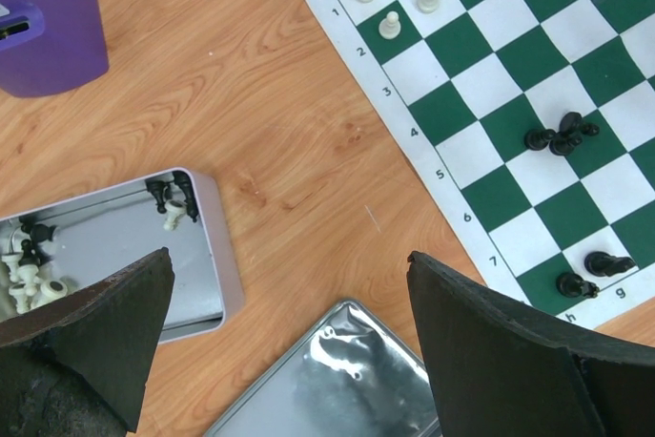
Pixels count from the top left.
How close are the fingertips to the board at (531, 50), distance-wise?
The distance separating the board at (531, 50) from the fingertips is 26.6 centimetres.
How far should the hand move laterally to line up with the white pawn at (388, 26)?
Measured sideways from the fingers, the position of the white pawn at (388, 26) is 7.1 centimetres right.
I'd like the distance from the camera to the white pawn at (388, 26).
The camera is separated from the white pawn at (388, 26) by 30.3 centimetres.
